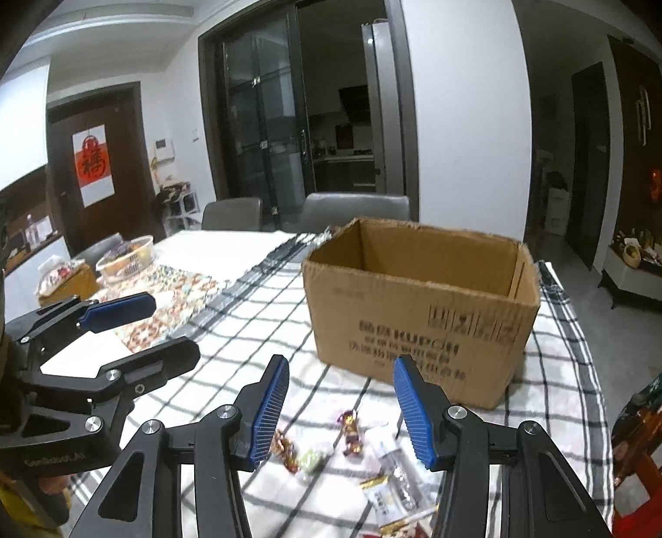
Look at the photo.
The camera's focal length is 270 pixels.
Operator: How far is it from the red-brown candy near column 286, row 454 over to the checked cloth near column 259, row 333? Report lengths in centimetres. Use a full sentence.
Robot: The distance of the red-brown candy near column 286, row 454 from the checked cloth near column 259, row 333 is about 22.3 cm.
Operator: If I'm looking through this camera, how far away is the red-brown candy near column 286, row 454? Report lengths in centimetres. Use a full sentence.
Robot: The camera is separated from the red-brown candy near column 286, row 454 by 21.5 cm.
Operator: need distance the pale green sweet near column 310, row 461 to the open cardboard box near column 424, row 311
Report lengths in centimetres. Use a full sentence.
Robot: The vector from the pale green sweet near column 310, row 461 to the open cardboard box near column 424, row 311 has a length of 18.4 cm.
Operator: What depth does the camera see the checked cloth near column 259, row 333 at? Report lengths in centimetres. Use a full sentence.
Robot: By my estimate, the checked cloth near column 259, row 333 is 41.2 cm from the camera.
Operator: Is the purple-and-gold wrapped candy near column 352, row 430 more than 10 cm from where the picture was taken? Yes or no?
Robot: Yes
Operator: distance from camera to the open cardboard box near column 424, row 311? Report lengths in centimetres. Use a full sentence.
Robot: The open cardboard box near column 424, row 311 is at a depth of 21.7 cm.
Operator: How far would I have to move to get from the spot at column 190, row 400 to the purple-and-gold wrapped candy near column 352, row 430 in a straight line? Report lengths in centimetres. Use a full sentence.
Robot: The straight-line distance between the spot at column 190, row 400 and the purple-and-gold wrapped candy near column 352, row 430 is 22.0 cm.
